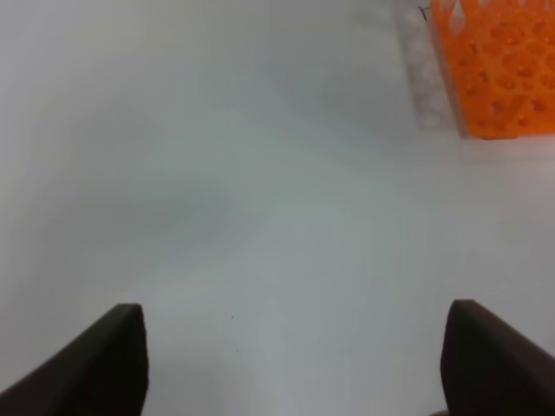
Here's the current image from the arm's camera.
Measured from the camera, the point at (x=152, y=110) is 448 millimeters away.
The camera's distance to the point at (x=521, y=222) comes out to 414 millimeters.
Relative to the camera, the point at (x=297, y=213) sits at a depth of 406 millimeters.
